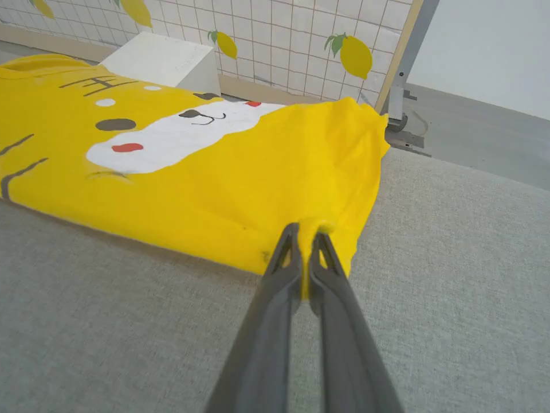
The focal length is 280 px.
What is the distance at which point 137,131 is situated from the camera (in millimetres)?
249

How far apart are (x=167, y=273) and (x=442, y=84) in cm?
90.8

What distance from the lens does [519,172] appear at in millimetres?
743

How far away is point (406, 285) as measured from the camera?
18.5 cm

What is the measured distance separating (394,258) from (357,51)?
602mm

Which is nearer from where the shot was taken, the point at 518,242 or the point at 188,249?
the point at 188,249

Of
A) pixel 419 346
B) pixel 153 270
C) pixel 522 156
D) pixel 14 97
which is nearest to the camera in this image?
pixel 419 346

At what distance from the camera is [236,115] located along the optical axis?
27.0 centimetres

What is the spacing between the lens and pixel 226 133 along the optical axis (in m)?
0.25

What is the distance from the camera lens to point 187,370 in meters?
0.15

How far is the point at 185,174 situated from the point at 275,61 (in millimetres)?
633

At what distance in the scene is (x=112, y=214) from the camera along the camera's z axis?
19.1cm

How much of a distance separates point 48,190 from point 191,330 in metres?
0.14

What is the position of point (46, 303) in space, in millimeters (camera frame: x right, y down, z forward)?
(-133, 56, 171)

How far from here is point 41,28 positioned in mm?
912

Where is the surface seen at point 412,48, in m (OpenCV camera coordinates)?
(0.362, -0.414, 0.711)

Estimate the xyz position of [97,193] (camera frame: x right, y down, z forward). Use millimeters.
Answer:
(-119, -9, 199)

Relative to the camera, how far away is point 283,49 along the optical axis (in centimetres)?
69.7

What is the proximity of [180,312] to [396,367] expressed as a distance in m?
0.13

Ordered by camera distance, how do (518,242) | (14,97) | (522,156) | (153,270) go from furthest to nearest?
(522,156) > (14,97) > (518,242) > (153,270)

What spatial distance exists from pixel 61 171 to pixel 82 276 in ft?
0.27

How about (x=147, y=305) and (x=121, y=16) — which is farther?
(x=121, y=16)

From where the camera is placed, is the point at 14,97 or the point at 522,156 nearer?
the point at 14,97
